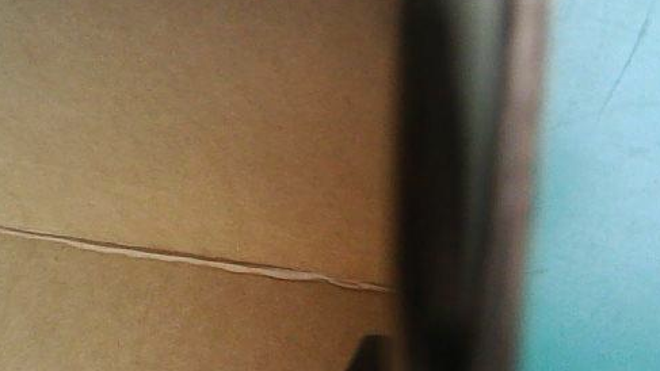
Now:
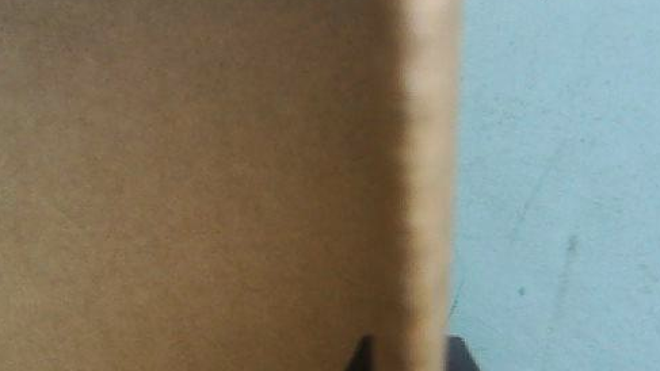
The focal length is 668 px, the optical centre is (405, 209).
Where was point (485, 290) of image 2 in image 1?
out of view
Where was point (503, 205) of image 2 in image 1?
out of view
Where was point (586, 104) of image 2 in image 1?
out of view
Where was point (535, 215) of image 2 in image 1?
out of view
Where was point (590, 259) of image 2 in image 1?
out of view
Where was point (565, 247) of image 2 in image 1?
out of view
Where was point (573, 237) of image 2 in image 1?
out of view
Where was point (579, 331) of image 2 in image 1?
out of view
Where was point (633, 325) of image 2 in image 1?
out of view
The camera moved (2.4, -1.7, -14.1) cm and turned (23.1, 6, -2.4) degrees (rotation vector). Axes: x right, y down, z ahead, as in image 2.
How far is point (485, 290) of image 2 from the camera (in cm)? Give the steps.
Same point in image 1: out of view, so can't triangulate
Depth by eye ≈ 36.0 cm
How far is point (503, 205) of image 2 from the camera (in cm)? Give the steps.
Same point in image 1: out of view, so can't triangulate
Depth by eye ≈ 36.9 cm
